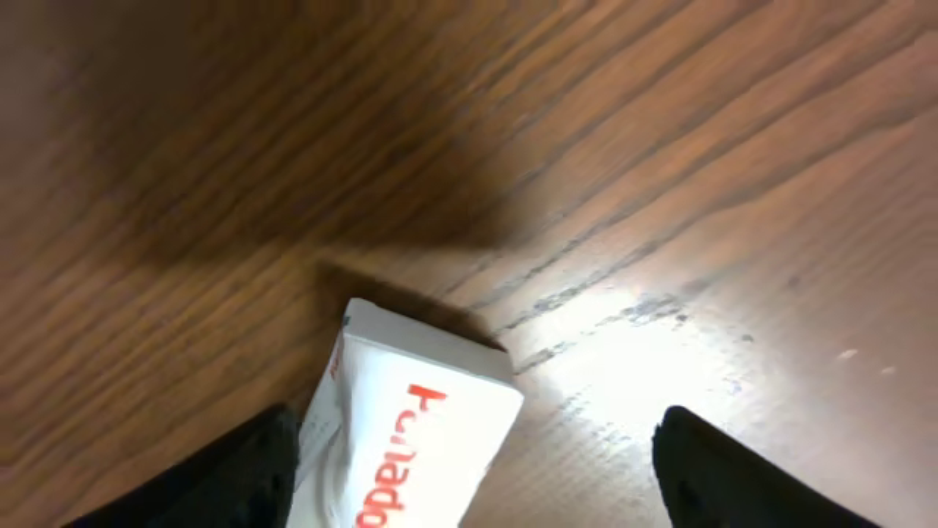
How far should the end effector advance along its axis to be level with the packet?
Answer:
27 millimeters
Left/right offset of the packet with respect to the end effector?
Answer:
Left: 15 millimeters
